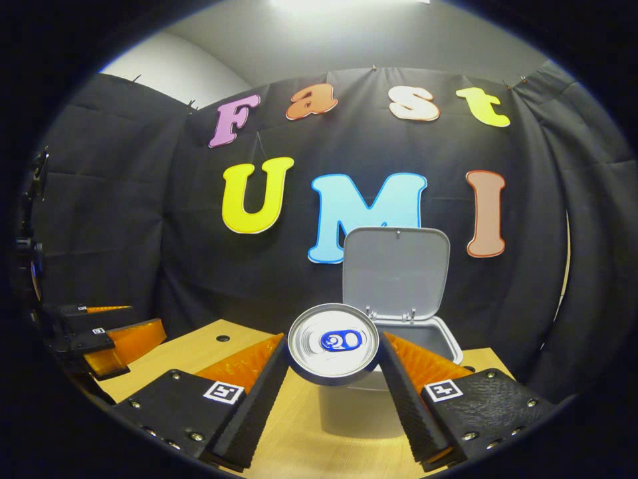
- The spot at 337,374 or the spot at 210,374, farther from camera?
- The spot at 337,374.
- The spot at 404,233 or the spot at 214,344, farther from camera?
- The spot at 214,344.
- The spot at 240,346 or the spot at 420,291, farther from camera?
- The spot at 240,346.
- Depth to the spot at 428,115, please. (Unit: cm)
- 54.0 cm.
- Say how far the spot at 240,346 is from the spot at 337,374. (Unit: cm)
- 64.8 cm.
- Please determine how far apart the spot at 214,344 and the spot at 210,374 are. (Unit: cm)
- 67.1 cm.
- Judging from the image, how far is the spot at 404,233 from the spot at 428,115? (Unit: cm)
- 57.1 cm.
